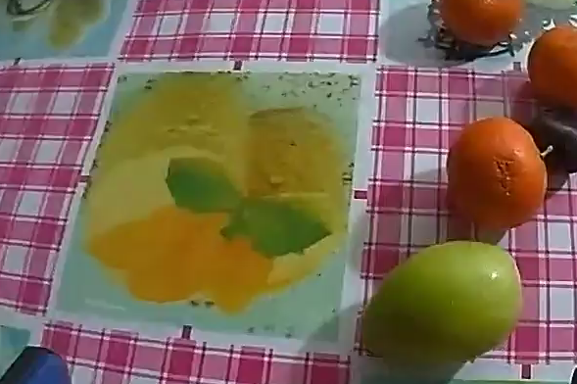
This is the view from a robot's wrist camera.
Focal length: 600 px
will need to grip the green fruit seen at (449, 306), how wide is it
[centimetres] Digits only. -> 4.8
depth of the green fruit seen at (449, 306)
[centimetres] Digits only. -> 17.3
